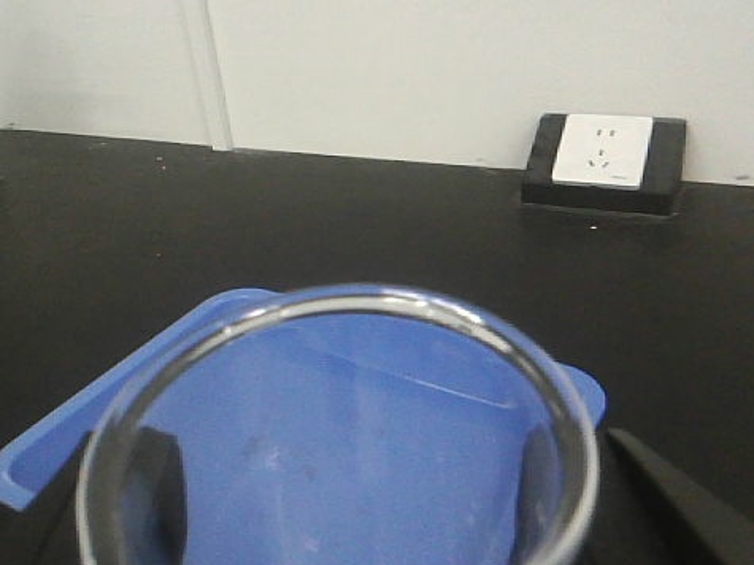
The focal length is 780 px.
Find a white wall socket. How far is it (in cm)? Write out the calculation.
Pixel: (603, 146)
Edges: (559, 147), (646, 153)
Size in pixels = √((646 − 559)² + (153 − 147)²) = 87 px
Physical size ≈ 8.5 cm
Distance from the camera = focal length × physical size / size in pixels = 780 × 8.5 / 87 = 76.2 cm
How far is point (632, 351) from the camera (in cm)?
58.7
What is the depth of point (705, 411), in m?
0.523
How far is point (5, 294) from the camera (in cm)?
76.7
